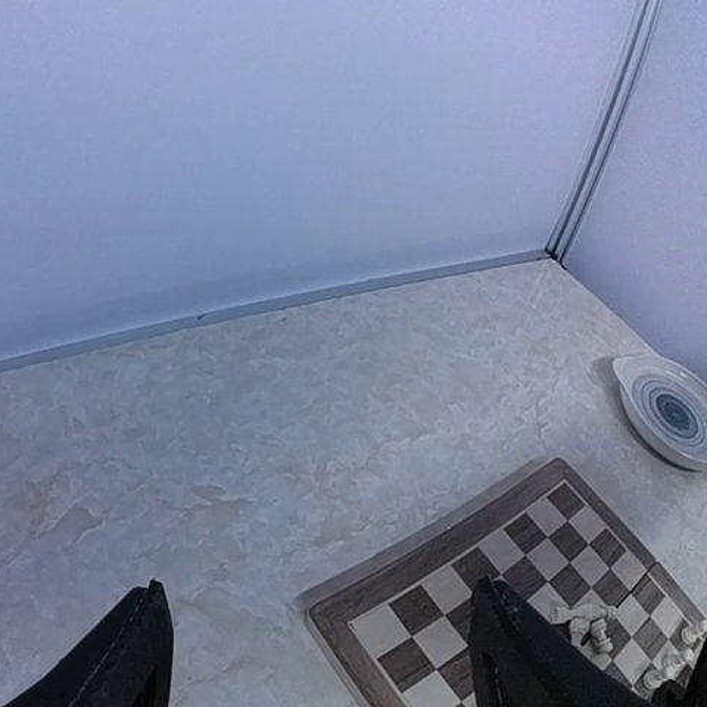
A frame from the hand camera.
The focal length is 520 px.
What forward distance along the gripper's axis separates the fingertips from the square wooden chessboard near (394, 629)?
14.4 centimetres.
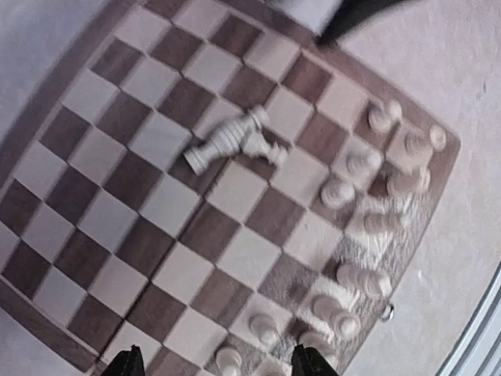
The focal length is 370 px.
What forward distance along the gripper's axis separates the fingertips from the square wooden chessboard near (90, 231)?
12.7 centimetres.
